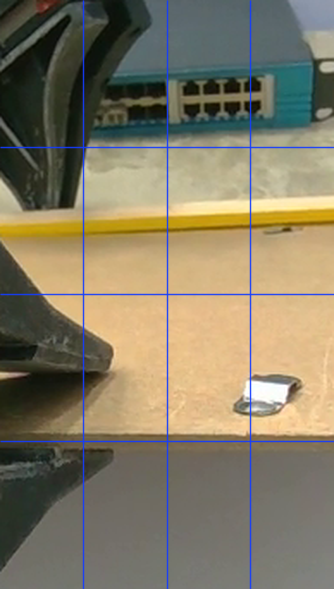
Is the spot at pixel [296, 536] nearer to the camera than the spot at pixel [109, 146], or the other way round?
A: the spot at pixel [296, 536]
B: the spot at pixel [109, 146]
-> A
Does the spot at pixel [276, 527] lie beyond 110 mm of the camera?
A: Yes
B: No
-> A
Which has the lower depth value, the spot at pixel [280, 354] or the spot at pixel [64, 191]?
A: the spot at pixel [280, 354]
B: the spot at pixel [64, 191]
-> A
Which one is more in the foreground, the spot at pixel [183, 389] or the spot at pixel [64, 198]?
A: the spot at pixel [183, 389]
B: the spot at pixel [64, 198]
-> A
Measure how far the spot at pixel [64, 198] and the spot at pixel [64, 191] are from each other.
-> 4 mm
